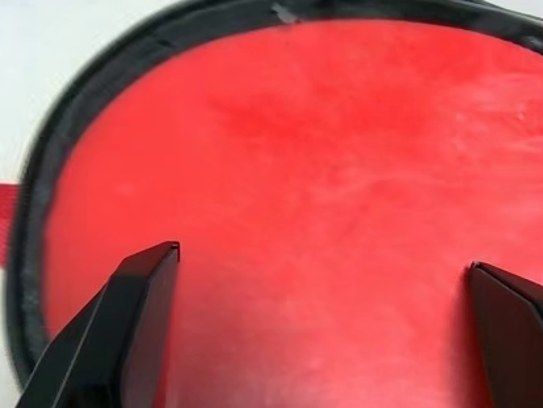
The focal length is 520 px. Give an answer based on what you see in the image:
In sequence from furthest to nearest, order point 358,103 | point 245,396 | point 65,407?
point 358,103 > point 245,396 > point 65,407

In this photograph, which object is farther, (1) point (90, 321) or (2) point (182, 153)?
(2) point (182, 153)

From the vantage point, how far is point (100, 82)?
15.3 cm

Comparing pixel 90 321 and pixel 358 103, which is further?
pixel 358 103

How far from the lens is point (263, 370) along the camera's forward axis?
11.4 centimetres

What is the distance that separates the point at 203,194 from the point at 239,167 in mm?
12

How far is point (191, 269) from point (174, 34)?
77 millimetres

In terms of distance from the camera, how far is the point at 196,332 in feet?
0.39

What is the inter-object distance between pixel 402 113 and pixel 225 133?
5.1 cm

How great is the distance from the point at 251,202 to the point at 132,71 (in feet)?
0.19

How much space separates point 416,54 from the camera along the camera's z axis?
0.542 ft

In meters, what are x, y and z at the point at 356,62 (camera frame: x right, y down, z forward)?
(0.026, -0.042, 0.160)

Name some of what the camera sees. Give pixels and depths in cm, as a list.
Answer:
- ping-pong paddle (334, 244): 12.9 cm

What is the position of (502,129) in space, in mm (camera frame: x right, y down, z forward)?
(69, -22, 156)

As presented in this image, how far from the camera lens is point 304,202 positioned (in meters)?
0.14

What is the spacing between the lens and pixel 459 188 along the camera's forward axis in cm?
14.1

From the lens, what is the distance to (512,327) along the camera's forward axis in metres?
0.10

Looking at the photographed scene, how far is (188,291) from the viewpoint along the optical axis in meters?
0.12
